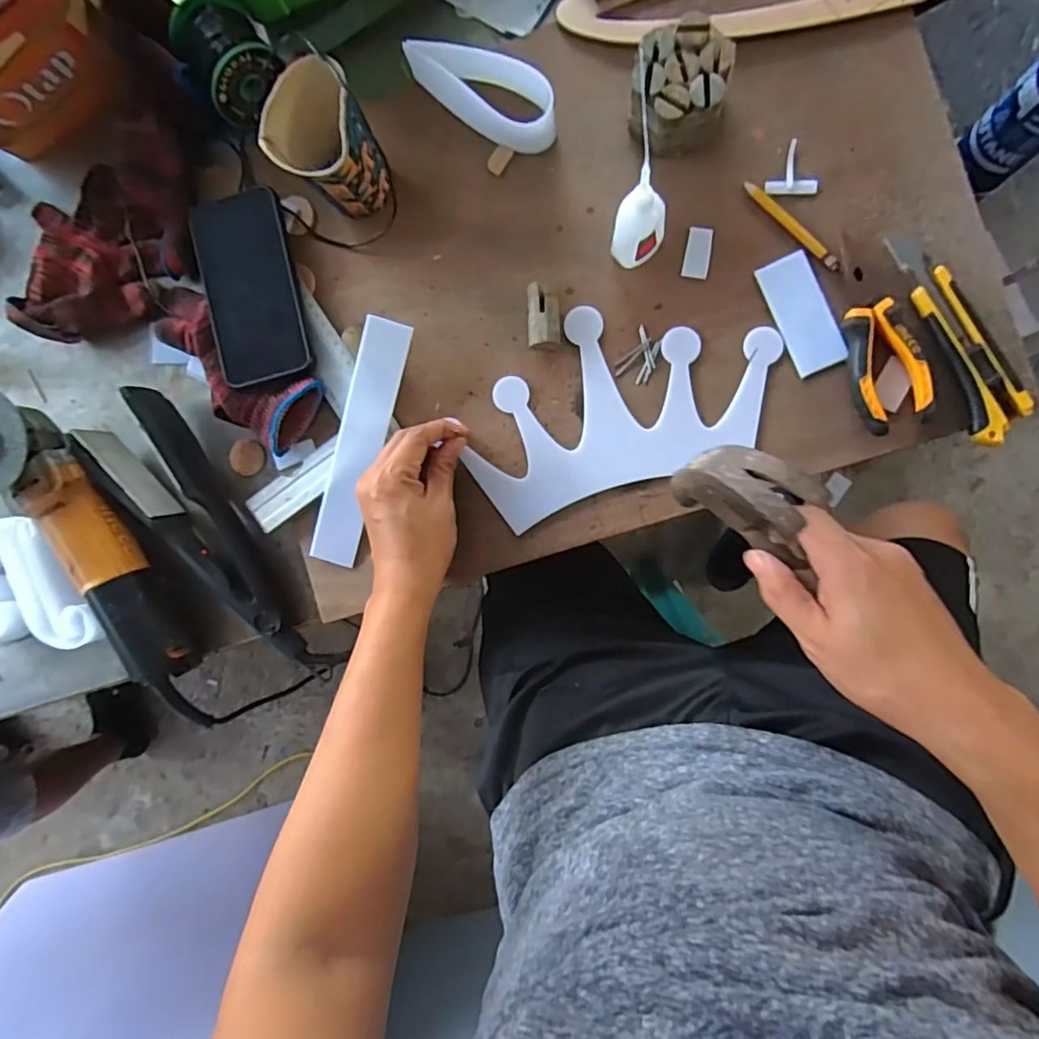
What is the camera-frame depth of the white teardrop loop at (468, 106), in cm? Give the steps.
Edge pixels: (402, 47), (556, 124)
Real size across the line of sight ≈ 14.1 cm
Size in pixels = √((556 - 402)² + (124 - 47)²) = 172 px
Focal length ≈ 590 px
Depth = focal length × real size / size in pixels = 590 × 14.1 / 172 = 48.4 cm
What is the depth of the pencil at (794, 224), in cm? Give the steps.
Edge pixels: (744, 182), (839, 270)
Real size across the line of sight ≈ 10.1 cm
Size in pixels = √((839 - 744)² + (270 - 182)²) = 129 px
Depth = focal length × real size / size in pixels = 590 × 10.1 / 129 = 46.2 cm
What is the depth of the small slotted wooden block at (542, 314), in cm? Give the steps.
Edge pixels: (537, 282), (539, 348)
Real size across the line of sight ≈ 5.4 cm
Size in pixels = √((539 - 537)² + (348 - 282)²) = 66 px
Depth = focal length × real size / size in pixels = 590 × 5.4 / 66 = 48.3 cm
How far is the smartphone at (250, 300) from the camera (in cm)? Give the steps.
Edge pixels: (230, 196), (273, 382)
Real size across the line of sight ≈ 16.3 cm
Size in pixels = √((273 - 230)² + (382 - 196)²) = 191 px
Depth = focal length × real size / size in pixels = 590 × 16.3 / 191 = 50.4 cm
